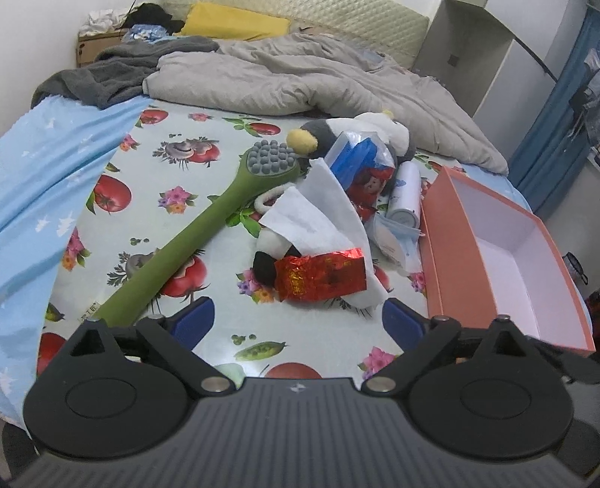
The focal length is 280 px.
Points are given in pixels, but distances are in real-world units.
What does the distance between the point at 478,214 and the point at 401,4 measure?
182.0 centimetres

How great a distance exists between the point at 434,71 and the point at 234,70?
6.145ft

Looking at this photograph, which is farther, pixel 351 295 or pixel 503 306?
pixel 503 306

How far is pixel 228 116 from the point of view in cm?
58.8

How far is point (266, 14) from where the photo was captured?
1376 mm

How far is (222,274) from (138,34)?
156.2cm

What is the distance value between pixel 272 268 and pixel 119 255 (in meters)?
0.20

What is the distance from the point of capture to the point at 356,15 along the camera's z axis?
142.0 cm

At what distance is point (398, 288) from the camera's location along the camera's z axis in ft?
1.27

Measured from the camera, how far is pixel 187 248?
317mm

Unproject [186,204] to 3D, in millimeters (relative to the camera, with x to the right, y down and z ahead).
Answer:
(-165, -47, 389)

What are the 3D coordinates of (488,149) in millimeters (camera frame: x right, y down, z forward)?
(725, -331, 862)

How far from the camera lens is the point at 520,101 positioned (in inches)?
58.86

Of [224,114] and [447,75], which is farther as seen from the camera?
[447,75]

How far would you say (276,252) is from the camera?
329mm

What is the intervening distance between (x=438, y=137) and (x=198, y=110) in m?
0.68

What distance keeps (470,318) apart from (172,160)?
0.51 m

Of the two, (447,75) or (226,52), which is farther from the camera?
(447,75)

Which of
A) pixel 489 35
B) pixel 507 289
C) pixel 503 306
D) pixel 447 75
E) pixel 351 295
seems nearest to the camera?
pixel 351 295

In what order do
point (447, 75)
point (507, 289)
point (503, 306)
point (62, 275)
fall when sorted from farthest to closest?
1. point (447, 75)
2. point (507, 289)
3. point (503, 306)
4. point (62, 275)

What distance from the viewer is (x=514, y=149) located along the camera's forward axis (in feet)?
6.17

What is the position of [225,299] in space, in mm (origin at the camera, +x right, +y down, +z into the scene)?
(-84, 71, 307)

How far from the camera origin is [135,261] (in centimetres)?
30.4
